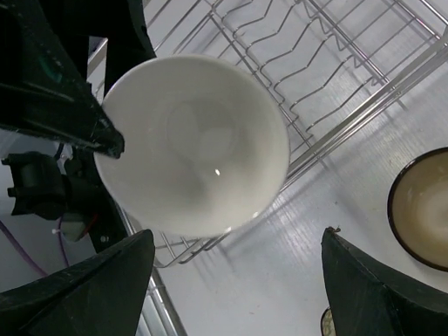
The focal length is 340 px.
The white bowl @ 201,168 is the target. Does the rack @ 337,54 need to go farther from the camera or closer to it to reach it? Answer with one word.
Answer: closer
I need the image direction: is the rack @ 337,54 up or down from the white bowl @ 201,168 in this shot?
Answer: up
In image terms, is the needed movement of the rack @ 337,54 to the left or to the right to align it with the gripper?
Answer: left
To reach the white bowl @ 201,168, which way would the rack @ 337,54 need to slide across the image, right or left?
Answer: left
